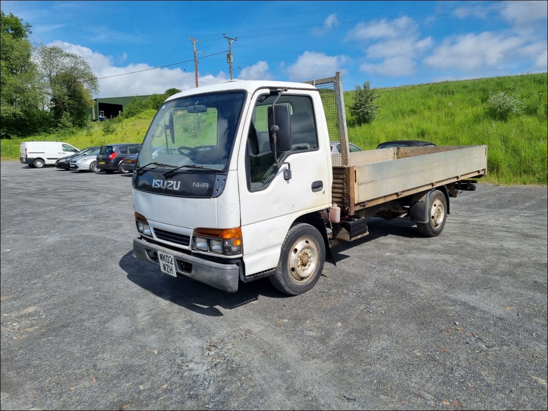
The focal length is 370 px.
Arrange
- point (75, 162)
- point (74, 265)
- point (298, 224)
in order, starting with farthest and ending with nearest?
point (75, 162)
point (74, 265)
point (298, 224)

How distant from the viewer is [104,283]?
4.93 metres

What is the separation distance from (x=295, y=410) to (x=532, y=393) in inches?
66.2

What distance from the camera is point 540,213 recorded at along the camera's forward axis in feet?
27.9

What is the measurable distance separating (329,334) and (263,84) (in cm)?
263

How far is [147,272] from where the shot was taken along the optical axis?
5.32 metres

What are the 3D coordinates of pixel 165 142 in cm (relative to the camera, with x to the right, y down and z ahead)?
(-126, -74, 432)

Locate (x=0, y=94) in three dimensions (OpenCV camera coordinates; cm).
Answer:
(-1830, -746, 2478)

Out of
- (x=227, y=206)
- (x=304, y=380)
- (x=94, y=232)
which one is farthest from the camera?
(x=94, y=232)

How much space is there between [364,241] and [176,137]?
4.05 m

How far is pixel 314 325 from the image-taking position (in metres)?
3.70

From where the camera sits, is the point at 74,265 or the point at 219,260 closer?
the point at 219,260

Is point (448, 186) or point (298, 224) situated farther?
point (448, 186)

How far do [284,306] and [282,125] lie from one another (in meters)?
1.99

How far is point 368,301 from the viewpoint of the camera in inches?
166

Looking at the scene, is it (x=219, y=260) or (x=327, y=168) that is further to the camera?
(x=327, y=168)

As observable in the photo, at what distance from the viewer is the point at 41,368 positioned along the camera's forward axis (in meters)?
2.98

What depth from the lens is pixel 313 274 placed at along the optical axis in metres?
4.54

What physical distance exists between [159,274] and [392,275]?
10.7 feet

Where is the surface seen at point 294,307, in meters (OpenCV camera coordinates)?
(0.23, 1.14, 4.14)

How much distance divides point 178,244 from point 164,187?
623 millimetres

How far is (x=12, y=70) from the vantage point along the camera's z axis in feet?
90.4

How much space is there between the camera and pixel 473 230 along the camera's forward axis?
287 inches
